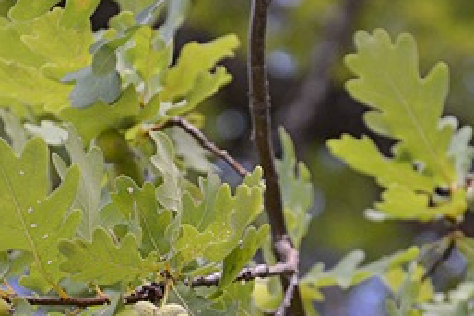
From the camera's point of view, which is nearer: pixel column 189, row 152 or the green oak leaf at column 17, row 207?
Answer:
green oak leaf at column 17, row 207
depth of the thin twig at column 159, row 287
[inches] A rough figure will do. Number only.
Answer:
28
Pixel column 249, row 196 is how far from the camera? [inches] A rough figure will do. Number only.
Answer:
28
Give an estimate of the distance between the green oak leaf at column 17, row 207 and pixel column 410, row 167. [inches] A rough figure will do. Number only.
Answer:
12
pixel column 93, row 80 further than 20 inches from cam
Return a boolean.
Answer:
true
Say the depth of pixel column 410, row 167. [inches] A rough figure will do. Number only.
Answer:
38
